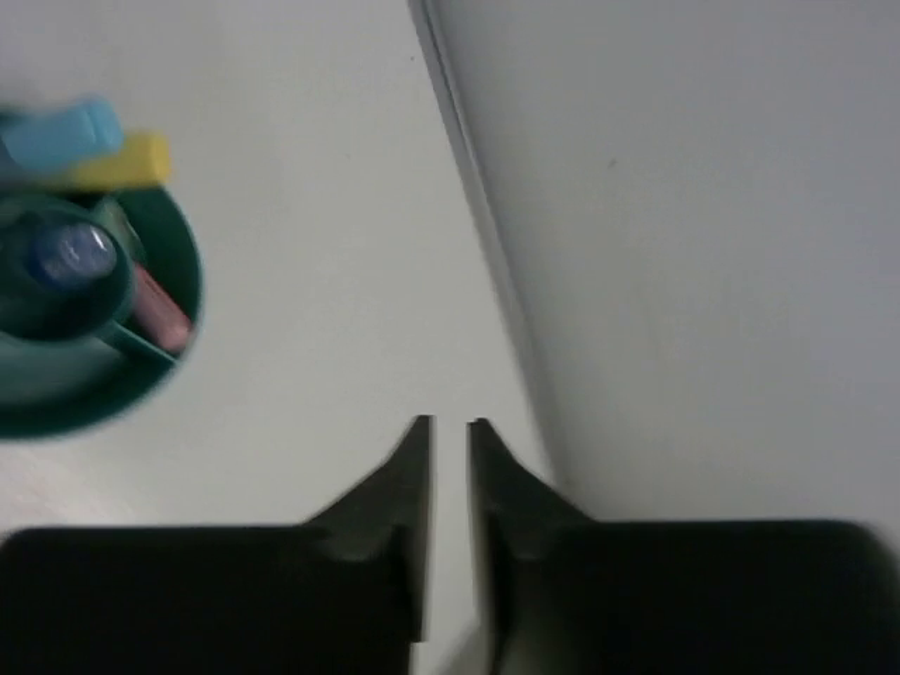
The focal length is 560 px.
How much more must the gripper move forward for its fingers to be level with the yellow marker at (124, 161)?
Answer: Around 14.6 centimeters to go.
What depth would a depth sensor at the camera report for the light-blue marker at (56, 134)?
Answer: 23.1 centimeters from the camera.
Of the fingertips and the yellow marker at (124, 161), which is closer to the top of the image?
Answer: The yellow marker at (124, 161) is closer to the top edge than the fingertips.
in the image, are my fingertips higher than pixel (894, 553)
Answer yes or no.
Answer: Yes.
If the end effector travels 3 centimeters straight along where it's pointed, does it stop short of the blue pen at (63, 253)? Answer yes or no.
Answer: yes
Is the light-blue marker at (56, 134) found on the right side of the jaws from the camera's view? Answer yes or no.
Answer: no
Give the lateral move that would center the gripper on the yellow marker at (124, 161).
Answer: From here, 14.8 centimeters to the left.
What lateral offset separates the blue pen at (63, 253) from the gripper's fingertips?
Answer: Looks like 14.1 centimeters to the left.
